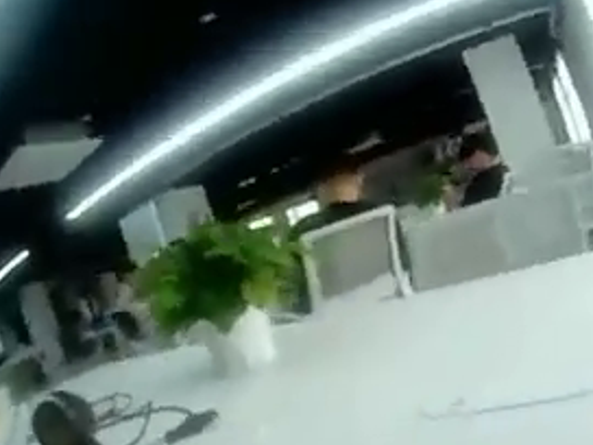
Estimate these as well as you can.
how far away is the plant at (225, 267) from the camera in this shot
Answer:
approximately 85.6 centimeters
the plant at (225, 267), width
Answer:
approximately 18.7 centimeters
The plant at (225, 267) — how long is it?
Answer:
approximately 30.2 centimeters
